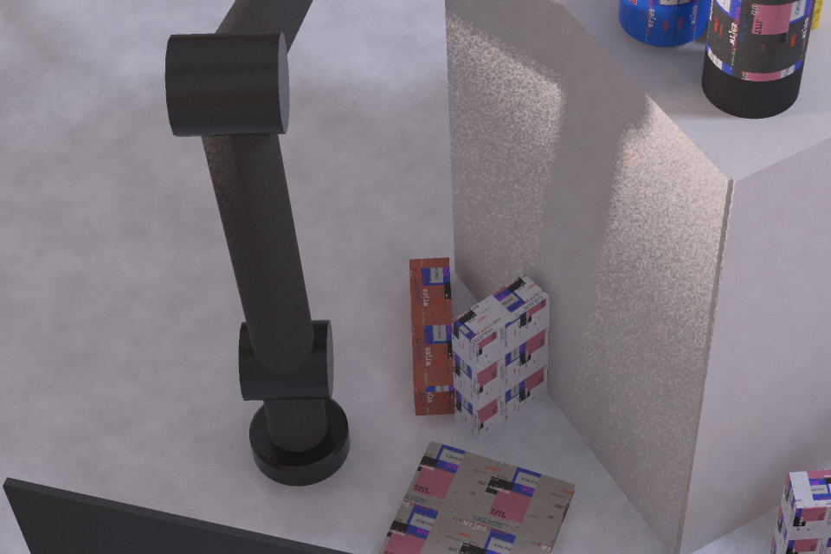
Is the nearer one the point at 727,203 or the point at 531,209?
the point at 727,203

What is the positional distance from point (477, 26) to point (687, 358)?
372 millimetres

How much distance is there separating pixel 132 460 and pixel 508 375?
40.9 cm

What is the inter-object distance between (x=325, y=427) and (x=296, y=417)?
2.40 inches

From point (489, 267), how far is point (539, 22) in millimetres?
428

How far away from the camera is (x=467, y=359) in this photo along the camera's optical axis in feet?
5.597

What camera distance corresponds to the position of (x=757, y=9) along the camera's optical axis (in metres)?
1.234

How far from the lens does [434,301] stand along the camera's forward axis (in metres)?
1.872

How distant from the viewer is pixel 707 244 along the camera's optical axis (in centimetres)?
135.3

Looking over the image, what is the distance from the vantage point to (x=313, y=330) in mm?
1663

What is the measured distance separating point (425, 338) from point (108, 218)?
1.446 feet

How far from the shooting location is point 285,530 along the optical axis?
1742 millimetres

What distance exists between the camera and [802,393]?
62.36 inches

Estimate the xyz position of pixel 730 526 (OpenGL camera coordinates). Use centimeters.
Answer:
(31.5, -25.0, -170.9)

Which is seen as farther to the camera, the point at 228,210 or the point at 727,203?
the point at 228,210

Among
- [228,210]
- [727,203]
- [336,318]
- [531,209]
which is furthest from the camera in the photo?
[336,318]

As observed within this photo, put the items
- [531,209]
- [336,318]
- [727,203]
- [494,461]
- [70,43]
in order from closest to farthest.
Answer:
[727,203] → [531,209] → [494,461] → [336,318] → [70,43]

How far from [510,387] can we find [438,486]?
0.415 ft

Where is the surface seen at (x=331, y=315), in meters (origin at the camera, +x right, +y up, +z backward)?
(-0.095, -0.043, -1.919)

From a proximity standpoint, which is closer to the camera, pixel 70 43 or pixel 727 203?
pixel 727 203

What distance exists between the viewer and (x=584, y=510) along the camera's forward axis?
68.61 inches

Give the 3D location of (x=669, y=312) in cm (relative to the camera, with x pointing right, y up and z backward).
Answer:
(21.9, -3.1, -147.1)

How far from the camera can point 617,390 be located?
165.3 cm
